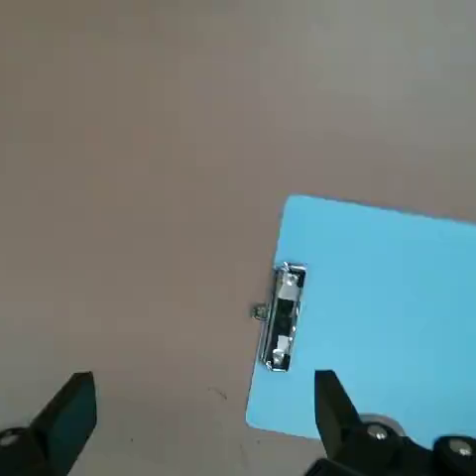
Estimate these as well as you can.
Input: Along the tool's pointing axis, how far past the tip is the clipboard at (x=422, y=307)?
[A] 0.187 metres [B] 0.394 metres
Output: [A] 0.187 metres
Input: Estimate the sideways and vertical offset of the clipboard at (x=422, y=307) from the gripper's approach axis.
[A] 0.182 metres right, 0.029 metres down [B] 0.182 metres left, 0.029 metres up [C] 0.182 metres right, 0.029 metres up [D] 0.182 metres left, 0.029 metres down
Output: [A] 0.182 metres right, 0.029 metres down
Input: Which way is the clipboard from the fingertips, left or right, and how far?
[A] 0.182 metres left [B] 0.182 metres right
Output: [B] 0.182 metres right
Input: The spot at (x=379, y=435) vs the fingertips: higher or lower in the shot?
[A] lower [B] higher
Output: [A] lower
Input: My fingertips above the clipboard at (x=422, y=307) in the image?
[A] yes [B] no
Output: [B] no
